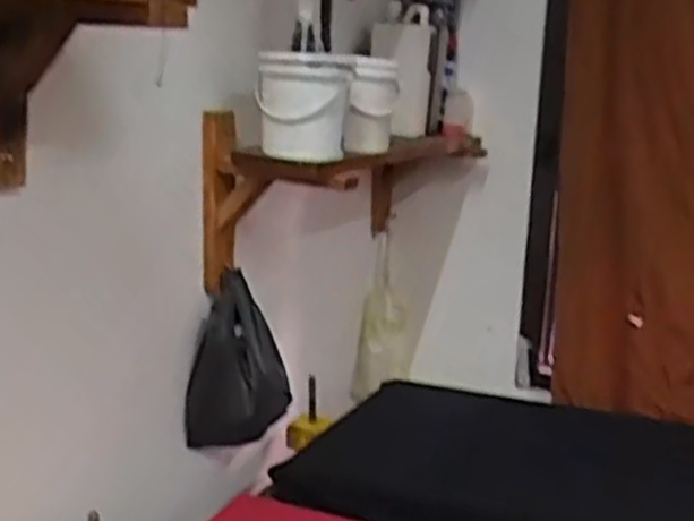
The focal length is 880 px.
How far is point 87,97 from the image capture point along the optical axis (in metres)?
1.03

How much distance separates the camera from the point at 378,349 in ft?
5.76

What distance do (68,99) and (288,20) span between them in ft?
1.02

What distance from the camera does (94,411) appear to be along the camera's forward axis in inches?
46.12

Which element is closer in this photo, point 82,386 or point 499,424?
point 82,386

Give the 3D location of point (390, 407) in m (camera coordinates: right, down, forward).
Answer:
(0.075, 0.254, 1.520)

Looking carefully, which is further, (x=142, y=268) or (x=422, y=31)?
(x=422, y=31)

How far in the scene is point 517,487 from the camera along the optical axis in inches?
56.42

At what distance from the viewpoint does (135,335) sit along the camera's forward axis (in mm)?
1206

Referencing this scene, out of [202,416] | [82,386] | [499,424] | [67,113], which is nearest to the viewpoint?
[67,113]

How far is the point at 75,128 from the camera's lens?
1.05m

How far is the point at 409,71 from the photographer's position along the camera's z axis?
144.1 centimetres

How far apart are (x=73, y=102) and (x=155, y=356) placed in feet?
1.25

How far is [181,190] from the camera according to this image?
46.22 inches

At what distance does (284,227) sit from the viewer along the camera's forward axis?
57.75 inches

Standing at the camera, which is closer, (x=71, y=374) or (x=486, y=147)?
(x=71, y=374)

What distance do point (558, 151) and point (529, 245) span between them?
8.61 inches

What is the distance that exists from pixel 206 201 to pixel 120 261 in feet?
0.46

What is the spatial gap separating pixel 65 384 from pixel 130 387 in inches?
4.73

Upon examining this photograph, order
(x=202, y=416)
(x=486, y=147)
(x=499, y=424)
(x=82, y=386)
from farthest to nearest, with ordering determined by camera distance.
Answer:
(x=486, y=147), (x=499, y=424), (x=202, y=416), (x=82, y=386)

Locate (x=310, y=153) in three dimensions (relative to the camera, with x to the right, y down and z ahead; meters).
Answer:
(-0.046, -0.136, 1.120)

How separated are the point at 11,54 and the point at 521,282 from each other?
1037mm

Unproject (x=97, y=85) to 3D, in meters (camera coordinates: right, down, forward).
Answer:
(-0.285, -0.201, 1.024)
